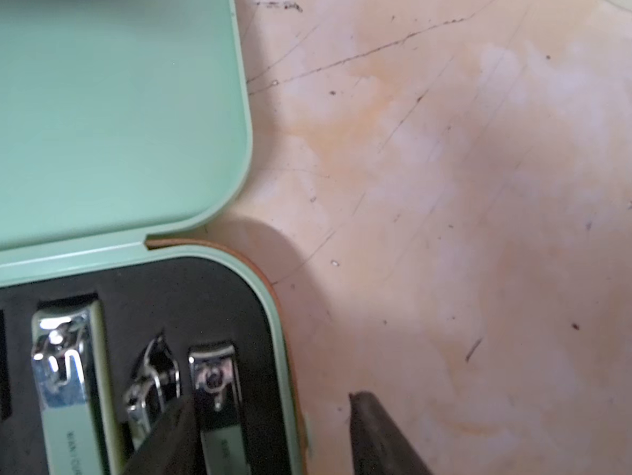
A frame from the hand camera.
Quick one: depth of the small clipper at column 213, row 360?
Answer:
10.1 cm
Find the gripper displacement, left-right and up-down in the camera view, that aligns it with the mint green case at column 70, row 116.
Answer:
6.2 cm left, 6.5 cm up
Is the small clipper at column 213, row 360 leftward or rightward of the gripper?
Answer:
left
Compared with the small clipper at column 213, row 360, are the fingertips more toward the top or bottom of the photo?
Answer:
bottom
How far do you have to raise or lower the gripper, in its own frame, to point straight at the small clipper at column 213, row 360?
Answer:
1.0 cm up
